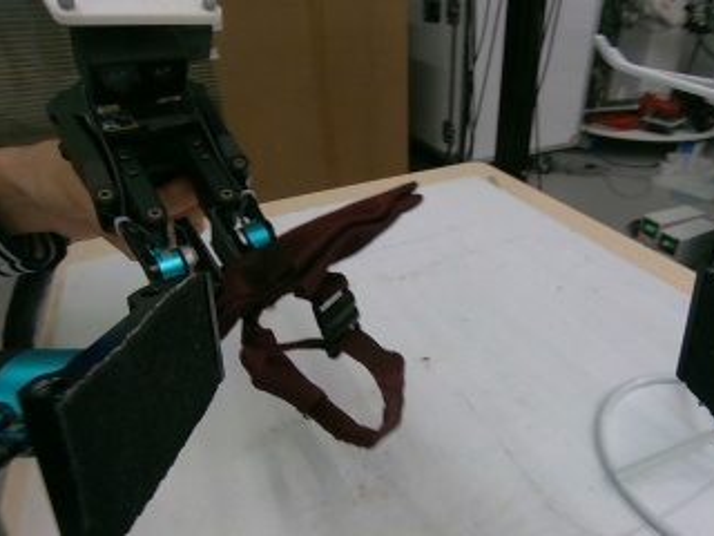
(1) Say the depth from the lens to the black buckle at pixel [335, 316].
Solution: 0.17 metres
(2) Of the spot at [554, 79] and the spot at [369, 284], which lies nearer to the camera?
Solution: the spot at [369, 284]
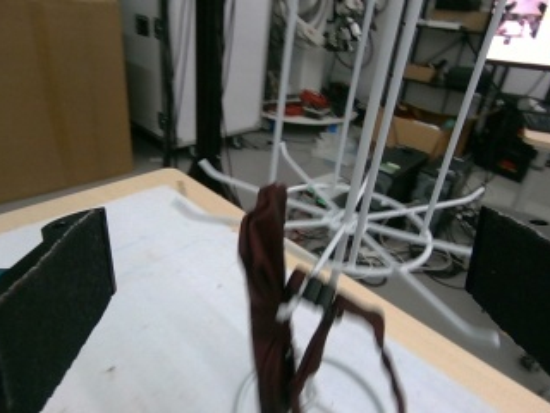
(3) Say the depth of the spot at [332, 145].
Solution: 2.83 metres
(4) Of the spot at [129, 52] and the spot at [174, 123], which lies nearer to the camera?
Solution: the spot at [174, 123]
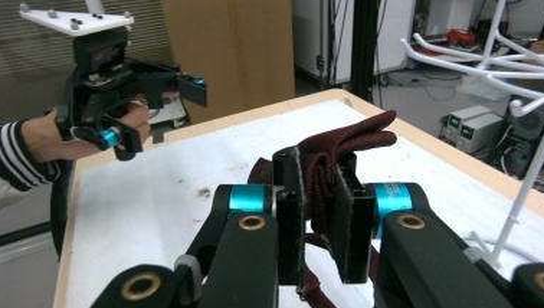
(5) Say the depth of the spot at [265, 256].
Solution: 0.06 metres
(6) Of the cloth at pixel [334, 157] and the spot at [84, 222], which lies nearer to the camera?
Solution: the cloth at pixel [334, 157]
